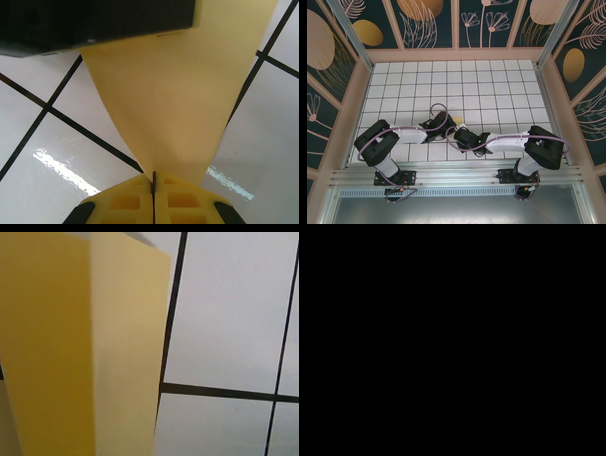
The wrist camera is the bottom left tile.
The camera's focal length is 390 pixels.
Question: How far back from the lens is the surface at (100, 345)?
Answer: 121 mm

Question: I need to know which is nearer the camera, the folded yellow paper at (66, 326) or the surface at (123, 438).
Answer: The folded yellow paper at (66, 326)

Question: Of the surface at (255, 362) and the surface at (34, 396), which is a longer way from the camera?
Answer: The surface at (255, 362)

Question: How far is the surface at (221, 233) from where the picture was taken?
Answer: 170 mm

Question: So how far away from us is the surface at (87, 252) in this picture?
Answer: 114 mm

